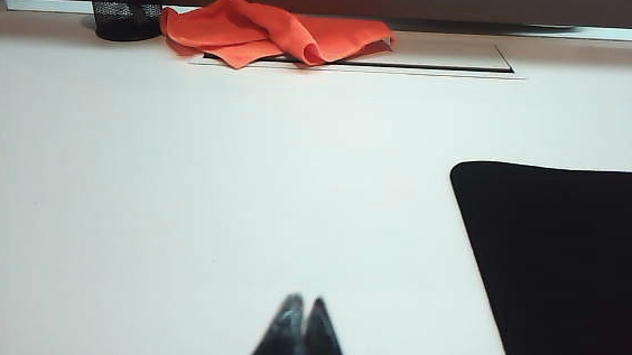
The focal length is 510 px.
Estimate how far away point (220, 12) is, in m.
0.688
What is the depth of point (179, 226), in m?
0.348
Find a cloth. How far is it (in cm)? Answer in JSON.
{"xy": [269, 31], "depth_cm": 64.1}
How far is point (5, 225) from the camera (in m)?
0.340
